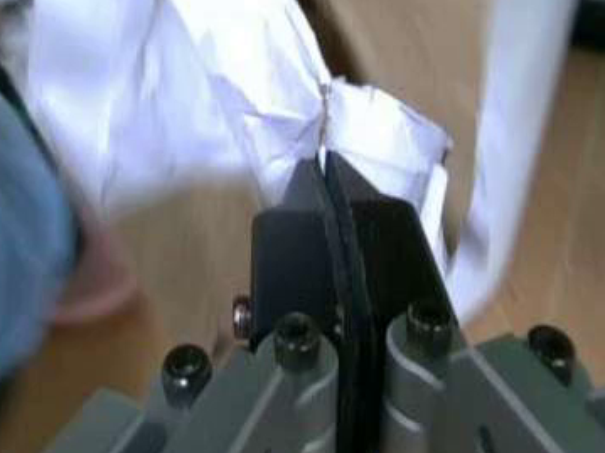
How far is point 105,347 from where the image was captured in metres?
0.559

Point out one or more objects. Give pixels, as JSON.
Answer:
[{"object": "crumpled white paper", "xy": [238, 63]}]

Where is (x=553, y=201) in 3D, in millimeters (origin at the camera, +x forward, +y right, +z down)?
(631, 282, -22)

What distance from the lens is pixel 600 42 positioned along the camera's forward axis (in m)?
0.770

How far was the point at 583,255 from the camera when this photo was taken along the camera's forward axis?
587mm

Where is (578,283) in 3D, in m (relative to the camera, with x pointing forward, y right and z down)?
(0.567, 0.277, 0.042)

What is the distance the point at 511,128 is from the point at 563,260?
0.233 meters

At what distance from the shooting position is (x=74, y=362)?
1.803 ft

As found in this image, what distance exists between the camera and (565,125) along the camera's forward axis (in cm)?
70.2

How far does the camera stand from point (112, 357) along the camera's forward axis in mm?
551

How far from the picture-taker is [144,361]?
54.7cm

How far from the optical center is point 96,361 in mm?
550
